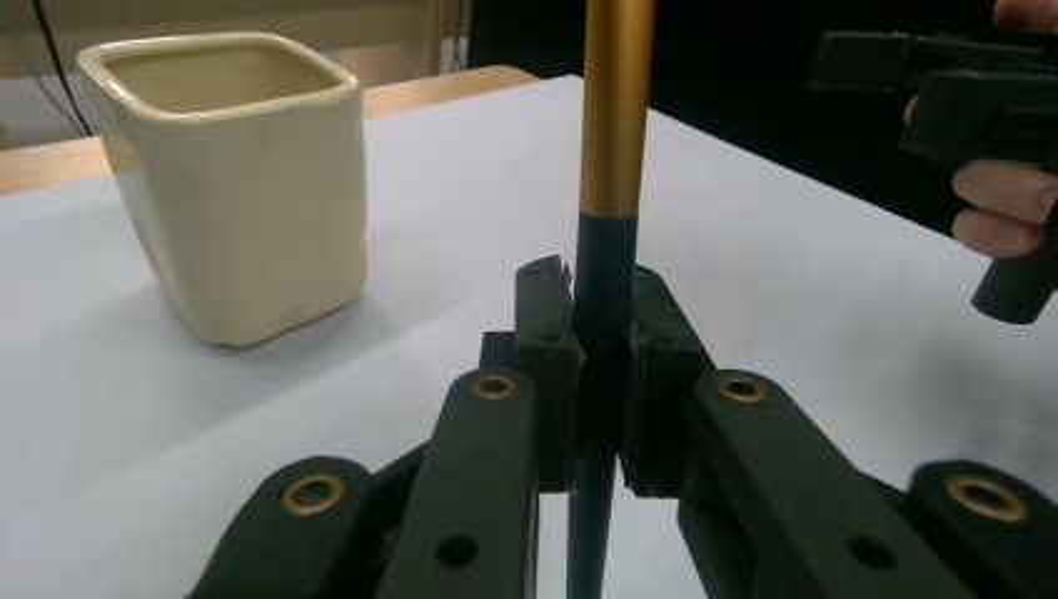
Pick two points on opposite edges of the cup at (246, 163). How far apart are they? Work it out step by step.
Real size ≈ 12.8 cm
Opposite edges: (207, 35), (296, 326)
Size in pixels = √((296 - 207)² + (326 - 35)²) = 304 px
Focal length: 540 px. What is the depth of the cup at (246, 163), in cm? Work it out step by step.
Distance from the camera = focal length · real size / size in pixels = 540 · 12.8 / 304 = 22.7 cm
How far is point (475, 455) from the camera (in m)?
0.061
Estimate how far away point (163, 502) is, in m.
0.185
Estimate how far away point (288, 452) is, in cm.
20.6
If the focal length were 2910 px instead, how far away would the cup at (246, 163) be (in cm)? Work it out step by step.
Distance from the camera = focal length · real size / size in pixels = 2910 · 12.8 / 304 = 122.5 cm
